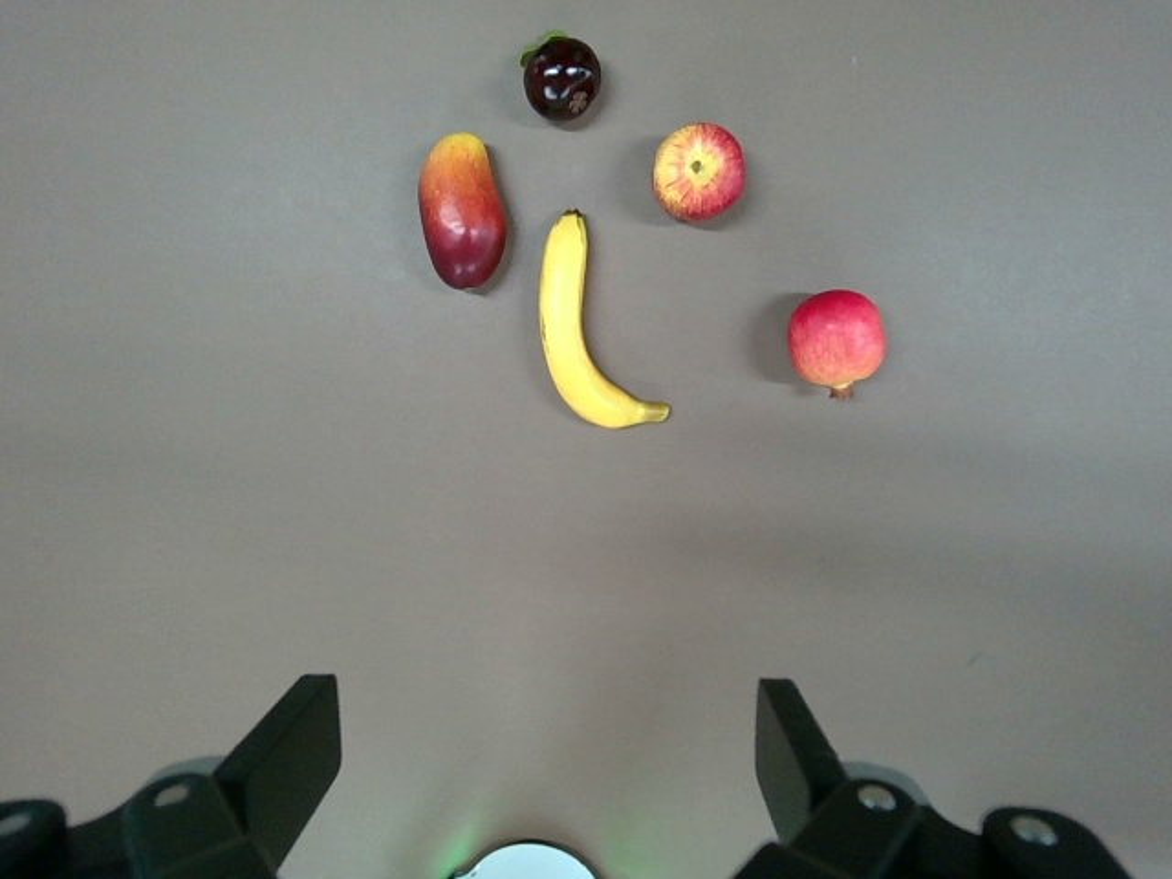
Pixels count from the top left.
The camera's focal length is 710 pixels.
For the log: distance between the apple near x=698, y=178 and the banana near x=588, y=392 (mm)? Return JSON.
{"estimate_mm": 188}
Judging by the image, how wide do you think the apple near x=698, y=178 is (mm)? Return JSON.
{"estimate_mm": 68}
